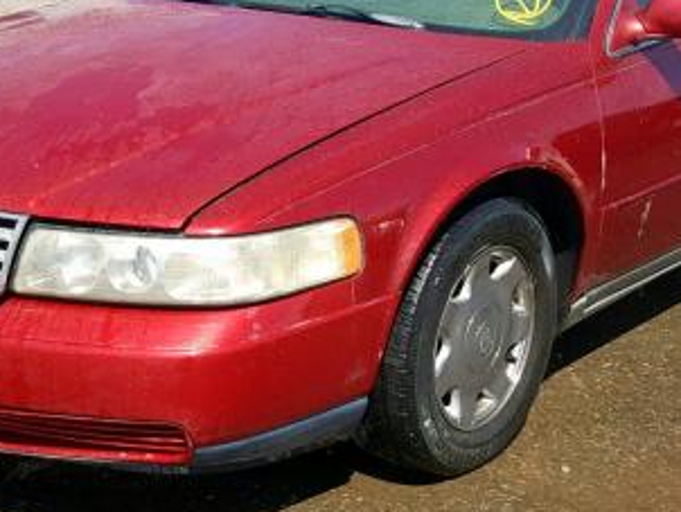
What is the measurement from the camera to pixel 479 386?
3.70 metres

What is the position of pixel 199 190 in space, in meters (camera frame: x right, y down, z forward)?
(-0.29, -0.14, 3.06)

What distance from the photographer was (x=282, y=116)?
3.37 meters

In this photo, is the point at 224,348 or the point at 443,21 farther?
the point at 443,21

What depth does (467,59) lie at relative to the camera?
378 centimetres

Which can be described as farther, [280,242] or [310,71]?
[310,71]

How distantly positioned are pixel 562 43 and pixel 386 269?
103cm

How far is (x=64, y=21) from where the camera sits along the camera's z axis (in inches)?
169

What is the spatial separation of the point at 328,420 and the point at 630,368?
1577mm

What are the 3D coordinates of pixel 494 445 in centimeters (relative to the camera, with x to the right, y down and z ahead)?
(39, 48, 378)

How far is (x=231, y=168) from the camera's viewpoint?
3.14m

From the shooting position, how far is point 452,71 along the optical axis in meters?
3.69

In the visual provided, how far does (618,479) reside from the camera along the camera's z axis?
3.79 meters

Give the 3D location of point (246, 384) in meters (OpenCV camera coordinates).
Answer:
(-0.19, 0.26, 3.03)

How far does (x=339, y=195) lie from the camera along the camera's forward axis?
315 centimetres

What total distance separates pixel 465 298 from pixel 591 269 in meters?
0.62

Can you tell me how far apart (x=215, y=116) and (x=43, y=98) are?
0.45 m

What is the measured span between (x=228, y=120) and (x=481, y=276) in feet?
2.42

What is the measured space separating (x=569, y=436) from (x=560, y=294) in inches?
15.3

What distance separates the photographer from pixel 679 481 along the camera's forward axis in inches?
149
